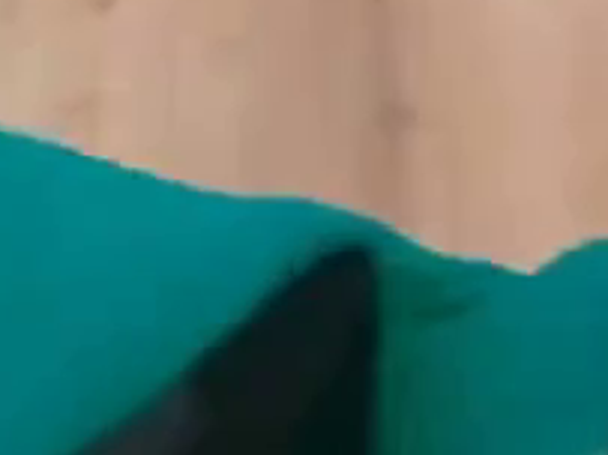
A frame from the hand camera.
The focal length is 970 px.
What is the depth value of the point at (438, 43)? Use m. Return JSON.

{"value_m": 0.367}

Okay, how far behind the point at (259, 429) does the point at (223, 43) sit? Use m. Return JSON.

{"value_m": 0.334}

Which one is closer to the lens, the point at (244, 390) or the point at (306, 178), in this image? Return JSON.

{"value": "point at (244, 390)"}

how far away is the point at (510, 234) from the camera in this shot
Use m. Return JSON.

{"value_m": 0.320}

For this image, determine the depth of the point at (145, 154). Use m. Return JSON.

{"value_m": 0.385}

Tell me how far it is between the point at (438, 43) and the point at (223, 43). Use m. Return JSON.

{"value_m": 0.092}

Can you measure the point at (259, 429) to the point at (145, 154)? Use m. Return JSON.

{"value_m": 0.326}

